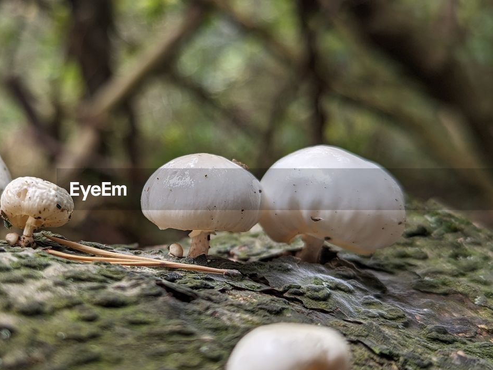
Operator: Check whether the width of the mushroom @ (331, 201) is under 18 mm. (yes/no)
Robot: No.
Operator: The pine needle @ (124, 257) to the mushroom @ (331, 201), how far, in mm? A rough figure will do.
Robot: 61
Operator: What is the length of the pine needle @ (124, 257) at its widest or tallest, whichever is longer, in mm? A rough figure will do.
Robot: 52
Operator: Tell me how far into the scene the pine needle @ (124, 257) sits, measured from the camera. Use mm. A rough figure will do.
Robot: 183
